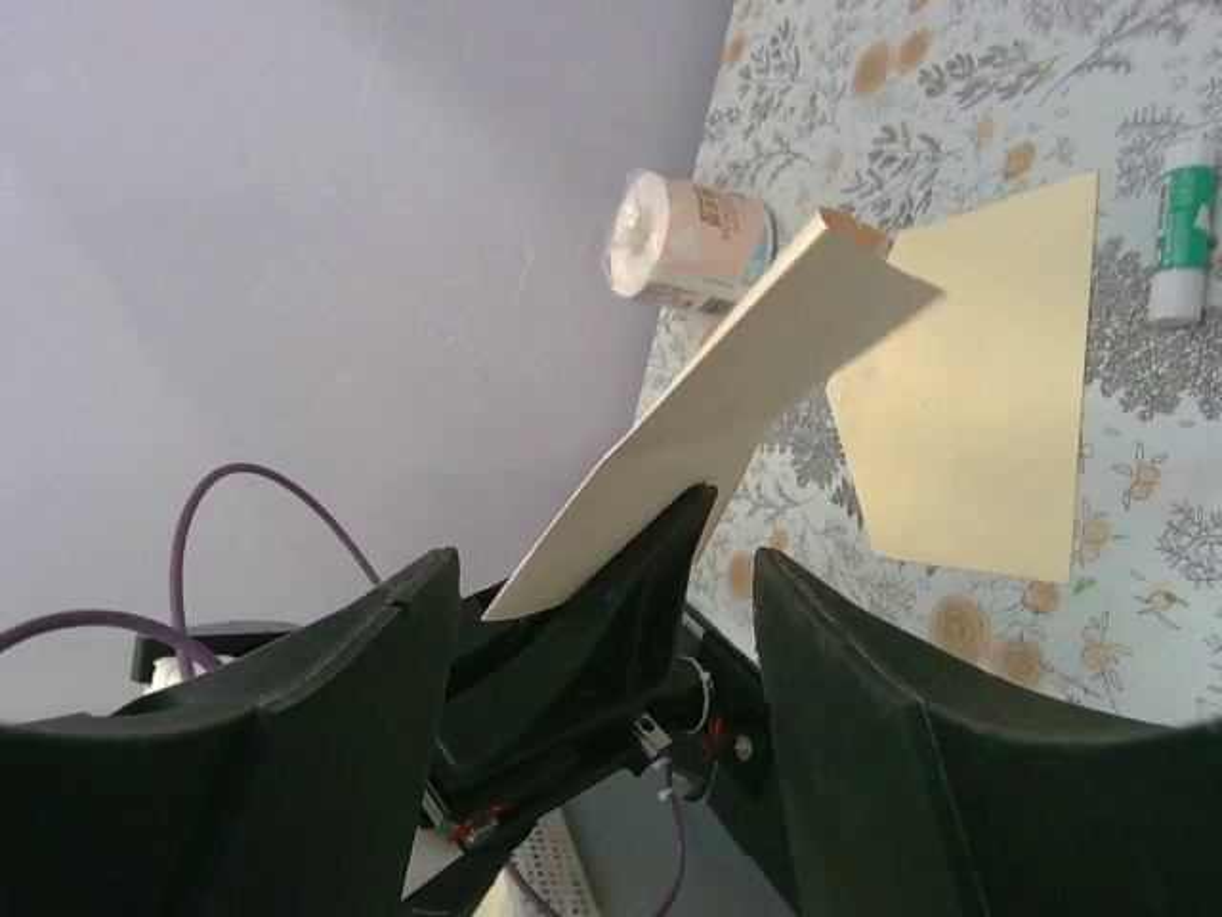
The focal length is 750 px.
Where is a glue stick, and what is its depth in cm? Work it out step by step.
Location: (1186, 209)
Endpoints: (1173, 326), (1193, 140)
Size in the image = sqrt((1193 - 1173)^2 + (326 - 140)^2) = 187 px
Physical size ≈ 8.4 cm
Depth = focal length * physical size / size in the image = 750 * 8.4 / 187 = 33.7 cm
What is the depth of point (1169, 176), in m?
0.342
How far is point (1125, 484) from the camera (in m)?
0.362
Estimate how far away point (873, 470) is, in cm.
51.0
